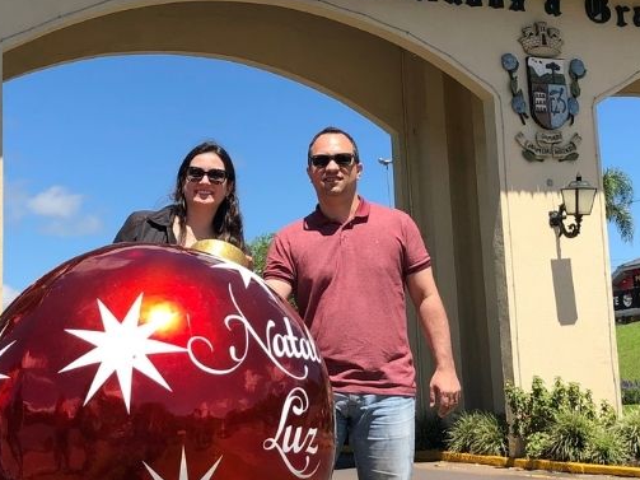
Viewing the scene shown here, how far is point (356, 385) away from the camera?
15.9 feet

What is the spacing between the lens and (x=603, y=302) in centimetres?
1759

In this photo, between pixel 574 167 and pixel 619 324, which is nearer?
pixel 574 167

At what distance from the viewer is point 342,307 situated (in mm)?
4936

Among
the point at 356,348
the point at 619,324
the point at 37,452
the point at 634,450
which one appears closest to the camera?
the point at 37,452

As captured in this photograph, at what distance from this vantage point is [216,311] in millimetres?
3827

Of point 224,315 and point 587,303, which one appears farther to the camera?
point 587,303

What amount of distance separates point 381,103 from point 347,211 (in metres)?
14.9

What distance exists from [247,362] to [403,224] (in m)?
1.59

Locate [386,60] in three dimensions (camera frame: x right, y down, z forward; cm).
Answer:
(116, -315, 1993)

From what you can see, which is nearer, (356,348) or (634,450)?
(356,348)

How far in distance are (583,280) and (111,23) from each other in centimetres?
815

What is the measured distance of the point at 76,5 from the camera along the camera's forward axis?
14065 millimetres

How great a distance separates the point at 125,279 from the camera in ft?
12.6

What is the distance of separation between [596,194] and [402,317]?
13049 millimetres

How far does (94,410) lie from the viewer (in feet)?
11.7

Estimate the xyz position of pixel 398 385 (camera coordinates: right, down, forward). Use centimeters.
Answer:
(33, 61, 487)

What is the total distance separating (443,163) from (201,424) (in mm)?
16094

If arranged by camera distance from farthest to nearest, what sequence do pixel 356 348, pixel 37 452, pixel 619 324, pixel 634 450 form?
pixel 619 324
pixel 634 450
pixel 356 348
pixel 37 452

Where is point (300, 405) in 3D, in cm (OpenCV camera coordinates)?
(-7, 57, 394)

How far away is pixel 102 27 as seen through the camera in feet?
55.6

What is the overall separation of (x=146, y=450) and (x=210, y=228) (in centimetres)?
176

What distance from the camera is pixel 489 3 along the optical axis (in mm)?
17284
